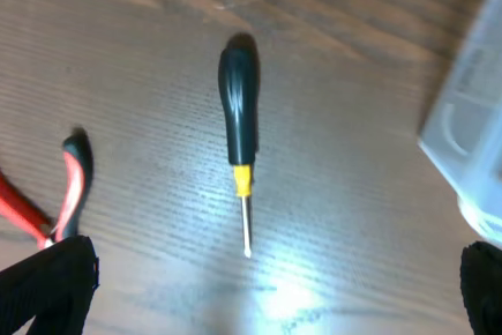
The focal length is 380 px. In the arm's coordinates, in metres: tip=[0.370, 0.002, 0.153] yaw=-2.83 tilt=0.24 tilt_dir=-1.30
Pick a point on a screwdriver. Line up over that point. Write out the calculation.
Screwdriver: at (239, 65)
Spot straight below the gripper: (275, 124)
Offset right in the picture ~ -0.023 m
Offset up in the picture ~ 0.041 m
Picture right, in the arm's axes = (cos(yaw), sin(yaw)) = (cos(-2.83), sin(-2.83)) = (-0.952, -0.307)
Picture up, in the arm's axes = (-sin(yaw), cos(yaw)) = (0.307, -0.952)
Move = offset right * picture right + offset up * picture up = -0.023 * (-0.952, -0.307) + 0.041 * (0.307, -0.952) = (0.034, -0.032) m
New position = tip + move = (0.370, 0.002) + (0.034, -0.032) = (0.404, -0.030) m
Distance to move = sqrt(0.034**2 + (-0.032)**2) = 0.047 m
Lined up already (within 0.02 m)? 0.047 >= 0.02, so no
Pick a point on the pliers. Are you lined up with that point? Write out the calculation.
Pliers: at (6, 200)
Spot straight below the gripper: (275, 124)
Offset right in the picture ~ -0.190 m
Offset up in the picture ~ -0.055 m
Picture right, in the arm's axes = (cos(yaw), sin(yaw)) = (cos(-2.83), sin(-2.83)) = (-0.952, -0.307)
Picture up, in the arm's axes = (-sin(yaw), cos(yaw)) = (0.307, -0.952)
Move = offset right * picture right + offset up * picture up = -0.190 * (-0.952, -0.307) + (-0.055) * (0.307, -0.952) = (0.164, 0.111) m
New position = tip + move = (0.370, 0.002) + (0.164, 0.111) = (0.534, 0.113) m
Distance to move = sqrt(0.164**2 + 0.111**2) = 0.198 m
Lined up (within 0.02 m)? 0.198 >= 0.02, so no
